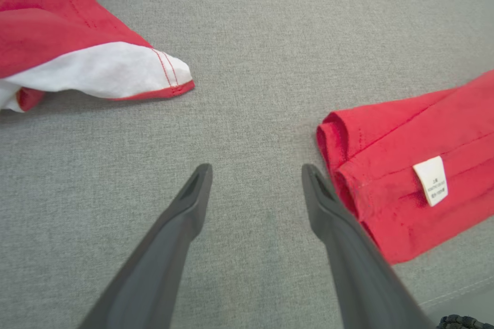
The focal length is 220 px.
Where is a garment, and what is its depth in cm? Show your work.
Location: (474, 123)
Opposite edges: (429, 93), (465, 229)
Apparent size = √((465 - 429)² + (229 - 93)²) = 141 px
True size ≈ 12.0 cm
Depth = focal length · true size / apparent size = 220 · 12.0 / 141 = 18.7 cm
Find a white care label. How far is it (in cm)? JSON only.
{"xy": [429, 170], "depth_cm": 16.2}
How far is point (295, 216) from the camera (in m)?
0.163
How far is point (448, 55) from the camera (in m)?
0.243
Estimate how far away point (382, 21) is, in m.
0.247
